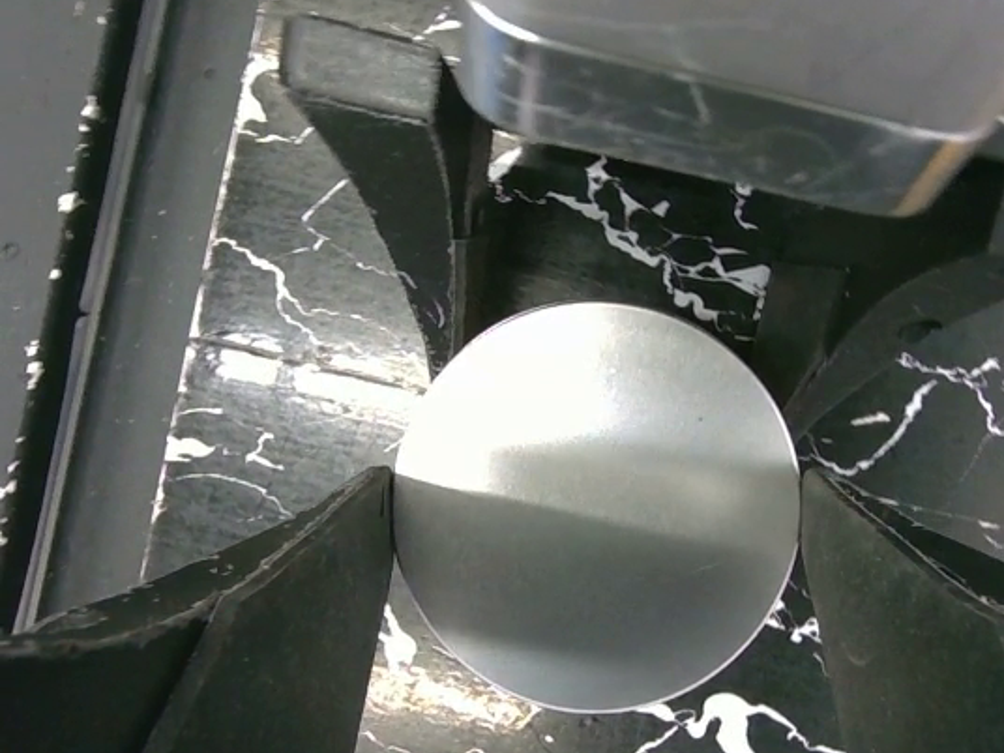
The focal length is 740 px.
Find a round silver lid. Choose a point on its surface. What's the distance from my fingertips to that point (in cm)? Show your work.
Where the fingertips would meet: at (598, 487), depth ≈ 14.9 cm
Round silver lid: at (596, 472), depth ≈ 14.4 cm
Forward = object depth - fingertip depth = 14.4 - 14.9 = -0.5 cm
Right of the fingertips ≈ 0.0 cm
Down from the fingertips ≈ -0.4 cm
Straight-line distance = √(forward² + right² + down²) = √((-0.5)² + 0.0² + (-0.4)²) = 0.6 cm
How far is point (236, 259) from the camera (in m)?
0.21
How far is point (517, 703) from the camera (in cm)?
21.7
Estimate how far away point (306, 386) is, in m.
0.21
